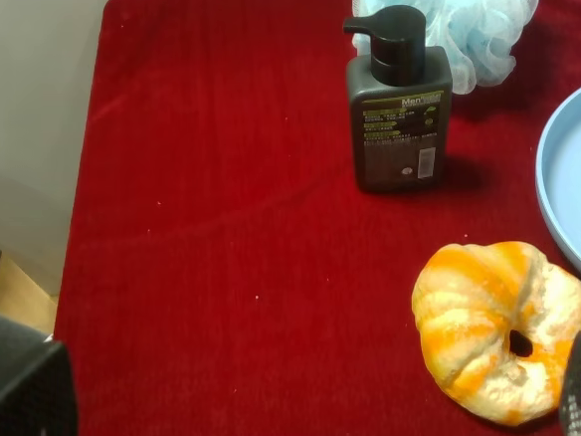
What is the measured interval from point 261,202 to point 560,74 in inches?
10.65

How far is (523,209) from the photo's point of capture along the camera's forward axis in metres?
0.431

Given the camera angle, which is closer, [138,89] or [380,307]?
[380,307]

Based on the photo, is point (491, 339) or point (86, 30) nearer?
point (491, 339)

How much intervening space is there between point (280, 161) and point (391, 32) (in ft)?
0.542

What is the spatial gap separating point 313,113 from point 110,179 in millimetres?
176

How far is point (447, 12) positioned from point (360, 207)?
0.148 meters

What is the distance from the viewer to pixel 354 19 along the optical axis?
1.165 ft

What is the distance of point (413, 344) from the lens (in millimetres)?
382

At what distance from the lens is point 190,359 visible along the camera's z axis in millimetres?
394

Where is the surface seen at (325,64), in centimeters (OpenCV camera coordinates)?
(3.2, -13.8, 54.7)

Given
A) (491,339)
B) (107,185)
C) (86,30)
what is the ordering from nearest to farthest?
(491,339) < (107,185) < (86,30)

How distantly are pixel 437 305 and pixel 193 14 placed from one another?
0.408 metres

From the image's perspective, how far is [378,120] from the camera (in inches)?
15.32

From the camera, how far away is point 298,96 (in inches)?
20.75

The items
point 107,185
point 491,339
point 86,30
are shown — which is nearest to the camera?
point 491,339

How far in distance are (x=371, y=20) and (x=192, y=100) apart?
0.757ft

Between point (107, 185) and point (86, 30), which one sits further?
point (86, 30)

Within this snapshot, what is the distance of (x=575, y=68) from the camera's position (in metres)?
0.505

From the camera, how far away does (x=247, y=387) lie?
1.242 feet

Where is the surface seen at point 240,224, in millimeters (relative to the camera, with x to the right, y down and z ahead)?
(-38, 5, 453)

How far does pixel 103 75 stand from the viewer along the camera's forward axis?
573 mm

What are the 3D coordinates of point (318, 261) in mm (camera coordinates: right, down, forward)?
(20, 31, 426)
